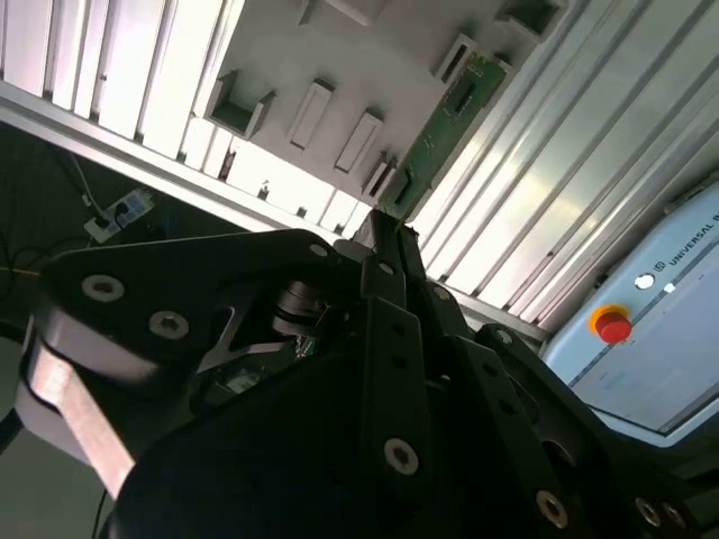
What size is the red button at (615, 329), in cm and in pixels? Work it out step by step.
Real size ~ 3.2 cm
Edges: (601, 315), (625, 340)
Size in the image = sqrt((625 - 601)**2 + (340 - 315)**2) = 35 px
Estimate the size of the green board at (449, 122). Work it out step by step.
Real size ~ 6.2 cm
Edges: (389, 214), (490, 62)
Size in the image = sqrt((490 - 389)**2 + (214 - 62)**2) = 182 px
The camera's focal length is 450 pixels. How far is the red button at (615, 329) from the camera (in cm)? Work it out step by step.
Distance = focal length * real size / size in the image = 450 * 3.2 / 35 = 41.1 cm
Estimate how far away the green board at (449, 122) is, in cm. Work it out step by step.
Distance = focal length * real size / size in the image = 450 * 6.2 / 182 = 15.3 cm
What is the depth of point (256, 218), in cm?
43.3
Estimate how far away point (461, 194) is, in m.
0.413
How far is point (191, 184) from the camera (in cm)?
42.2
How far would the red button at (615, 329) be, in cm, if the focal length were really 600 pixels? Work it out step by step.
Distance = focal length * real size / size in the image = 600 * 3.2 / 35 = 54.9 cm
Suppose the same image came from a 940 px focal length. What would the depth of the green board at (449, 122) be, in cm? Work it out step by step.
Distance = focal length * real size / size in the image = 940 * 6.2 / 182 = 32.0 cm
